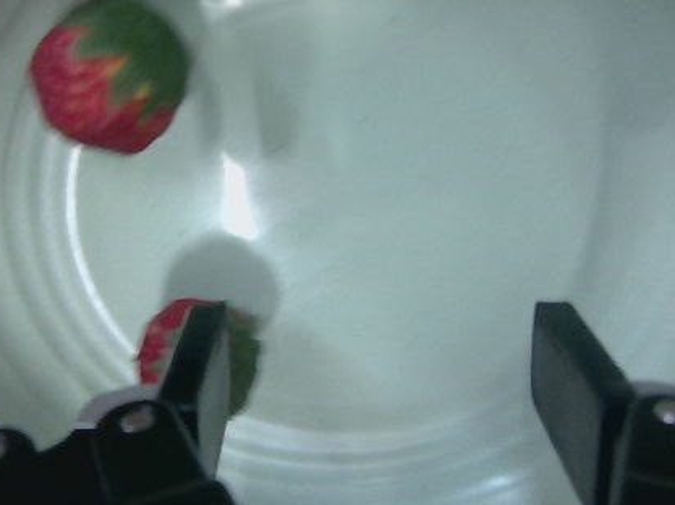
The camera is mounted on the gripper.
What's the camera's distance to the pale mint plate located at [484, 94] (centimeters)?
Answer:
17.2
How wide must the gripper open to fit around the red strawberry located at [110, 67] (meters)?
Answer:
0.029
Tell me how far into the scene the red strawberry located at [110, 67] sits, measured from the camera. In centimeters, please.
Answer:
14.5
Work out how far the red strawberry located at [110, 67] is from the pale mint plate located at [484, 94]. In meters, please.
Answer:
0.082
